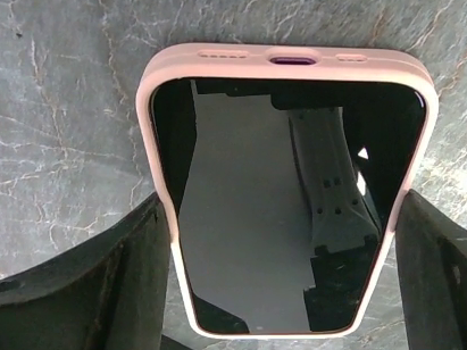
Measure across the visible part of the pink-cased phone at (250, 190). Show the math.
True span ≈ 7.5 cm
Endpoints: (157, 190), (408, 190)
Span in the image = 408 - 157 = 251 px
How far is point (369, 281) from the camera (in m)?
0.165
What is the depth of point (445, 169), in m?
0.142
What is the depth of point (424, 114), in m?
0.114
